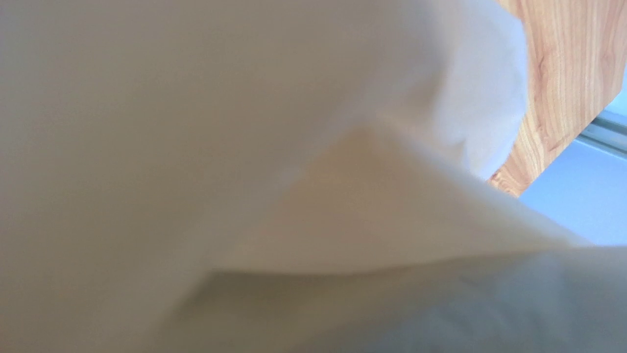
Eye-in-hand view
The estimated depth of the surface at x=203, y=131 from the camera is 5 inches.
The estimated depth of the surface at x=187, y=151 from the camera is 5 inches.
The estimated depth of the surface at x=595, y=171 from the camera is 14 inches.
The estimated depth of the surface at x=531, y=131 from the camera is 10 inches.
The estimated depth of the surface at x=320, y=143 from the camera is 6 inches.
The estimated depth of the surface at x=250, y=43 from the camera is 5 inches.
